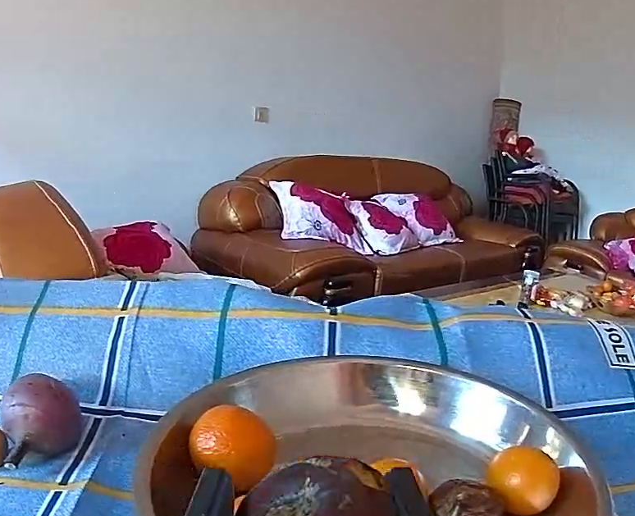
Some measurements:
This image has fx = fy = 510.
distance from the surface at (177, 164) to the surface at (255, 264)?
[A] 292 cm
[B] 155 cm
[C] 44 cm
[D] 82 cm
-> D
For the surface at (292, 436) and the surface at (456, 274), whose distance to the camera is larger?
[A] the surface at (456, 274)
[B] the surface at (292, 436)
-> A
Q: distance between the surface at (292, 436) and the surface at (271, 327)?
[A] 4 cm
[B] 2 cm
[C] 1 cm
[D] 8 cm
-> D
